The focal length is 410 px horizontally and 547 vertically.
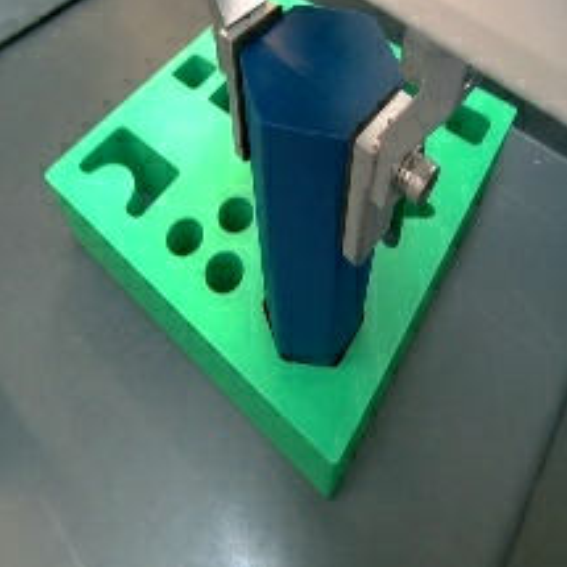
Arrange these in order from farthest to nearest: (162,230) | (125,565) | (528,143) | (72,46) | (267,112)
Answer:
(72,46), (528,143), (162,230), (125,565), (267,112)

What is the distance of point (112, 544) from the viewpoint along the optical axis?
22.0 cm

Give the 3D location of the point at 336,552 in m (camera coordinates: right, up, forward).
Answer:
(0.028, -0.105, 0.216)

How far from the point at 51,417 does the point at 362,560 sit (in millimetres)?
191

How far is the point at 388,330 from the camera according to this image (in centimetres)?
21.4

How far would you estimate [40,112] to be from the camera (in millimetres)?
372

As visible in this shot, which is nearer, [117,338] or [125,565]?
[125,565]

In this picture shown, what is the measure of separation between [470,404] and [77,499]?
0.231 meters

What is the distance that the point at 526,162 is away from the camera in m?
0.332

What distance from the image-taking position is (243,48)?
0.134m

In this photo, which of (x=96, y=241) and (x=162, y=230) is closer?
(x=162, y=230)

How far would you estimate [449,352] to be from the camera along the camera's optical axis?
0.263 m

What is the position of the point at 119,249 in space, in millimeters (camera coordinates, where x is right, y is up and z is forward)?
(-95, 15, 240)

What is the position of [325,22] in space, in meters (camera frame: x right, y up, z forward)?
(0.015, 0.068, 0.139)

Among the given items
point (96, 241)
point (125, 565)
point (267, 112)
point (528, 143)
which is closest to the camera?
point (267, 112)

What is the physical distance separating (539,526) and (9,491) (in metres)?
0.283

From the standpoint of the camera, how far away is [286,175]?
0.416 feet

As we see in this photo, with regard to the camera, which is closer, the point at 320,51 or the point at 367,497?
the point at 320,51

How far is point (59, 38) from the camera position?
1.385 feet

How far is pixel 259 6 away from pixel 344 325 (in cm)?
10.3

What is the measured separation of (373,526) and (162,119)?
0.774ft

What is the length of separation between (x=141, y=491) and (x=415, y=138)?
0.675 feet

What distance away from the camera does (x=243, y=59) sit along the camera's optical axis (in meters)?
0.131
